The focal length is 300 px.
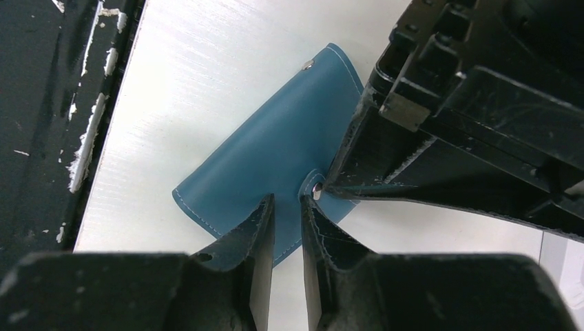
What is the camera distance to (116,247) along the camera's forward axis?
0.493ft

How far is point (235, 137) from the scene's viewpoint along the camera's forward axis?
0.149 metres

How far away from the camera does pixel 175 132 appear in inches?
5.62

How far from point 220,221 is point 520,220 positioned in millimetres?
126

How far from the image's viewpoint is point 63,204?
0.136m

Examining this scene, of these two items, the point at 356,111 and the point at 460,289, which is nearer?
the point at 460,289

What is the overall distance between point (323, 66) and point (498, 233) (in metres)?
0.216

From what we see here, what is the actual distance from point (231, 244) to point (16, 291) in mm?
56

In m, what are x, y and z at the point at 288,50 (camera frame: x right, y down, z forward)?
(-0.001, -0.058, 0.148)

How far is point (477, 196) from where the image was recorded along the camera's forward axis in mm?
105

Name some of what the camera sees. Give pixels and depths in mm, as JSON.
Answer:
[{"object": "black rail", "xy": [63, 103], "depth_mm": 125}]

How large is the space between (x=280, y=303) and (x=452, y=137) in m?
0.161

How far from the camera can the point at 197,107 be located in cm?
14.3

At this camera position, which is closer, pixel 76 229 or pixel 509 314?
pixel 509 314

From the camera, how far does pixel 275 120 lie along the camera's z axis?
14.9cm

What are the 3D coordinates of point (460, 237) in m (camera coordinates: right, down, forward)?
(0.135, 0.056, 0.235)

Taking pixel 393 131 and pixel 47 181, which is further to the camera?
pixel 47 181

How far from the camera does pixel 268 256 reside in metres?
0.104
